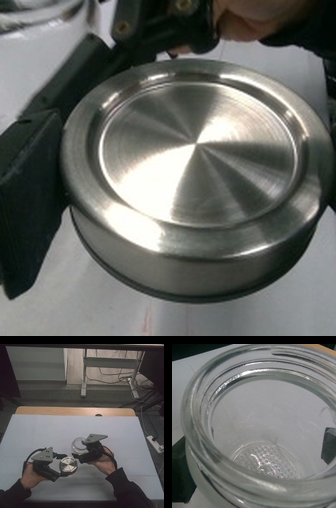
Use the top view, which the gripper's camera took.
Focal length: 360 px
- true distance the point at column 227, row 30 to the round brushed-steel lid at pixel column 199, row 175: 156 millimetres
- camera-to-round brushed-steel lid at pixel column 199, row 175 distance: 89 millimetres
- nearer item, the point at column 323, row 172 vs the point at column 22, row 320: The point at column 323, row 172
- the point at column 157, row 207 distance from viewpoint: 83 millimetres
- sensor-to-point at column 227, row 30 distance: 217 millimetres
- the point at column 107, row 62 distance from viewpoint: 161 millimetres
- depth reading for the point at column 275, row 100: 105 millimetres
